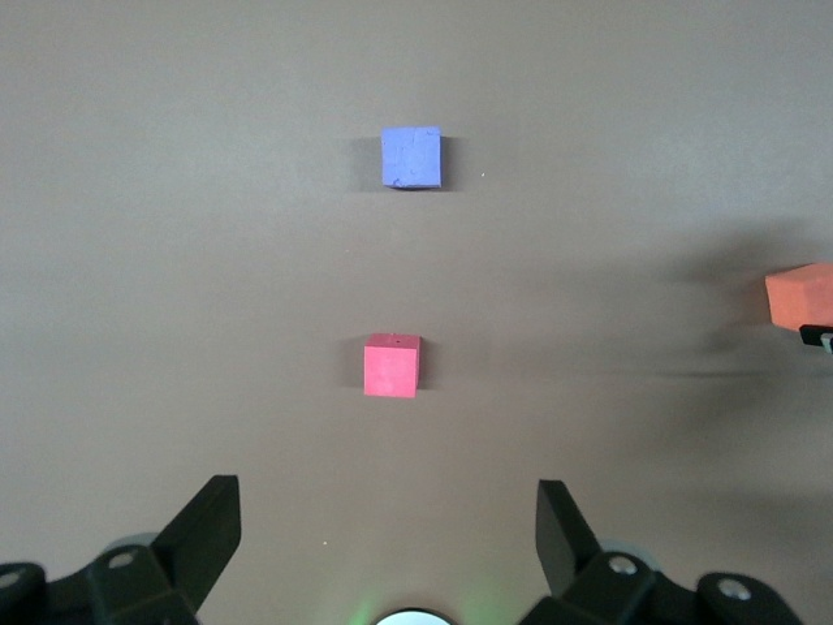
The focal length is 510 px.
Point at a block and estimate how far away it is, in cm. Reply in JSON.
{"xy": [411, 149], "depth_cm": 52.5}
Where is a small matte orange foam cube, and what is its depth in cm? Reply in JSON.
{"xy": [799, 293], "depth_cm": 53.8}
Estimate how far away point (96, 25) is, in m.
0.570
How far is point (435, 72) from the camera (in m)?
0.562
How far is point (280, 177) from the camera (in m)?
0.595
